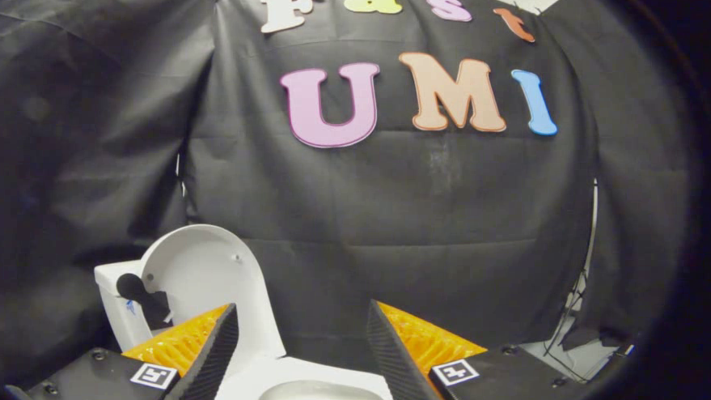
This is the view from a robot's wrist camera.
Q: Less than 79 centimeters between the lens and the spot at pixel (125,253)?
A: Yes.
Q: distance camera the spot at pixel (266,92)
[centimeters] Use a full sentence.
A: The z-distance from the camera to the spot at pixel (266,92) is 76.7 centimeters.
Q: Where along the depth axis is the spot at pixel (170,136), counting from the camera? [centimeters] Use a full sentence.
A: From the viewpoint of this photo, the spot at pixel (170,136) is 63.4 centimeters away.
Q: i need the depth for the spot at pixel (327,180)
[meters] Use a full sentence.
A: The estimated depth of the spot at pixel (327,180) from the camera is 0.755 meters.
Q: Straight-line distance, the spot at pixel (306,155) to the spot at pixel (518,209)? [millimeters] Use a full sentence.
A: The actual distance between the spot at pixel (306,155) and the spot at pixel (518,209) is close to 697 millimeters.
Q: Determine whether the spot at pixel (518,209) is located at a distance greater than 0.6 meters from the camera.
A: Yes.
